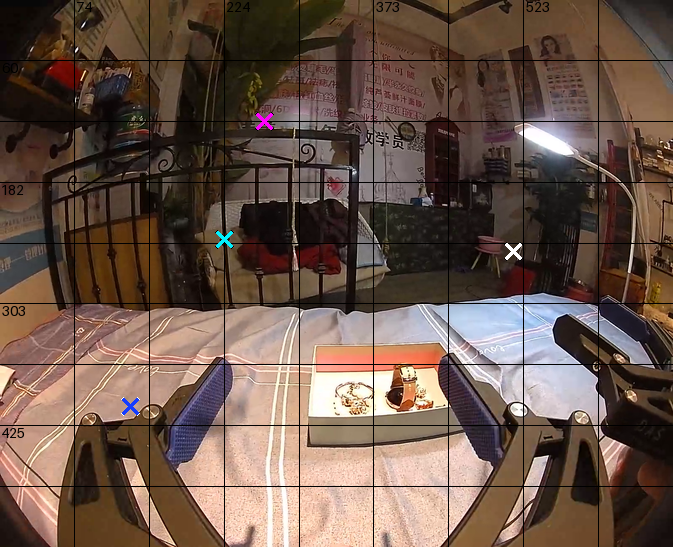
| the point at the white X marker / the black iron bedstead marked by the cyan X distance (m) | 3.166 |
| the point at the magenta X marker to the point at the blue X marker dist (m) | 2.681 |
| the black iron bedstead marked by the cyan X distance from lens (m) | 0.792 |
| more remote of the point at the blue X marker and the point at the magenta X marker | point at the magenta X marker |
